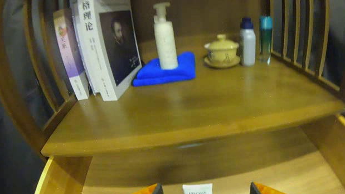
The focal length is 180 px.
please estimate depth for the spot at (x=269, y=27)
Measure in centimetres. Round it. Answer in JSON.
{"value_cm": 38}

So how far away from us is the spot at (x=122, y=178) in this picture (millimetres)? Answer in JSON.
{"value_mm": 306}

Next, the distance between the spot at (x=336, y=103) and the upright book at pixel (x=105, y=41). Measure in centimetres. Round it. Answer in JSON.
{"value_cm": 44}

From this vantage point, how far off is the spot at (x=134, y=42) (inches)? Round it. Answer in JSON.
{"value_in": 17}

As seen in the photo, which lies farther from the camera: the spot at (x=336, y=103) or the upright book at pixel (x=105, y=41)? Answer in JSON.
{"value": "upright book at pixel (x=105, y=41)"}

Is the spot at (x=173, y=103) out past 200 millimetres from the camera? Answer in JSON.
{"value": true}

